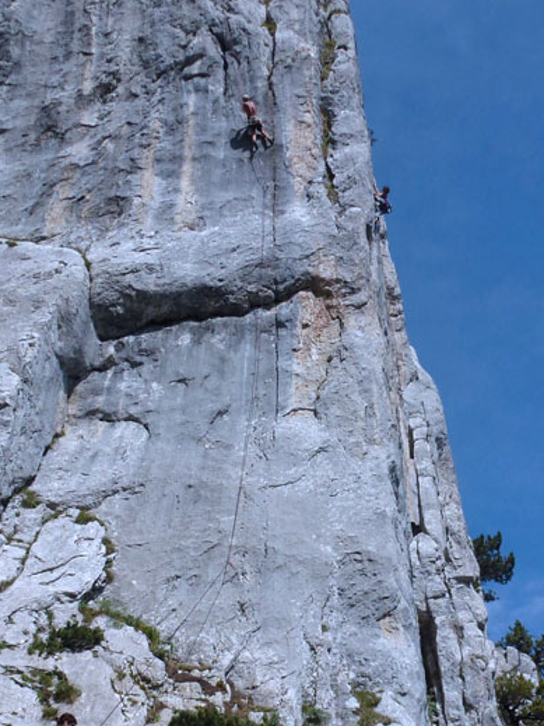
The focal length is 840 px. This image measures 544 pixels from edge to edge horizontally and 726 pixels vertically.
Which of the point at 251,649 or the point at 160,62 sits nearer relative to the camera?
the point at 251,649

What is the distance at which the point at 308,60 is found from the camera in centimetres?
2715

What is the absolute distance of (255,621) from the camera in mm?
15256

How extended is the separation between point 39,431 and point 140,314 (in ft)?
13.7

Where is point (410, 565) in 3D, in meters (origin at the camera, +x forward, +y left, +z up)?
(18.92, -3.22, -4.69)

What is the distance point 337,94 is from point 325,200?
17.5ft

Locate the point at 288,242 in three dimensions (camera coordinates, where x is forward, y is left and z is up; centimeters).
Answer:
(2182, -44, 295)

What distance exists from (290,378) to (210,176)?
22.9 ft

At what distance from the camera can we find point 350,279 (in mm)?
21218

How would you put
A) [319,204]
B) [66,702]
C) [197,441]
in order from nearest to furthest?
[66,702] < [197,441] < [319,204]

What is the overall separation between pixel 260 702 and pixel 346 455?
6.05m

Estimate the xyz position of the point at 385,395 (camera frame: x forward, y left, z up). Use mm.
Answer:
(19789, -2673, -783)

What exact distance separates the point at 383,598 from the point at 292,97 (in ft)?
52.1

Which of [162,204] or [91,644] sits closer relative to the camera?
[91,644]

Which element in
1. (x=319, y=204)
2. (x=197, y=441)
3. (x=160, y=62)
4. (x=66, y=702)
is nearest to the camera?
(x=66, y=702)

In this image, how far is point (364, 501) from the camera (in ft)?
56.8

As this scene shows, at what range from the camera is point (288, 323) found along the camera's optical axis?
20.7m

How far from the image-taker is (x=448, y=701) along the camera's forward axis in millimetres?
18214

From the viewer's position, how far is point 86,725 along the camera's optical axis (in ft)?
42.0

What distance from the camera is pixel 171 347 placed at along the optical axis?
2082 cm

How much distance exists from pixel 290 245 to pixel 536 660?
17.2 meters

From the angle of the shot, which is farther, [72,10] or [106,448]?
[72,10]

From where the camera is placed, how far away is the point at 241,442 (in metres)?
18.6
